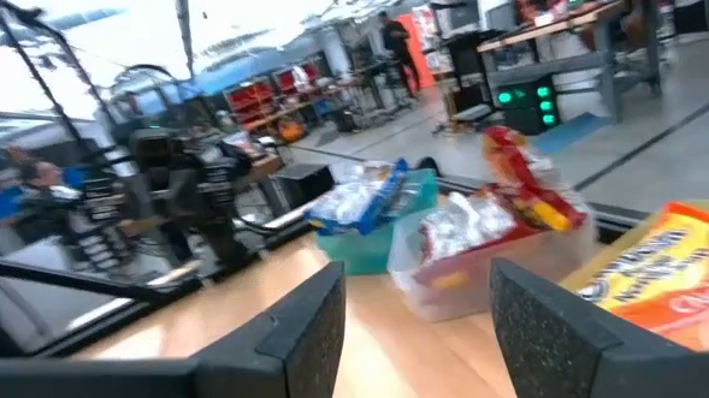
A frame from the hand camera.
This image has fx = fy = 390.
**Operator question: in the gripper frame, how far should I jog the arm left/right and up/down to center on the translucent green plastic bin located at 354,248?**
Move 4.7cm left and 15.9cm down.

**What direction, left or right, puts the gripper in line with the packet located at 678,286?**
Right, that's it.

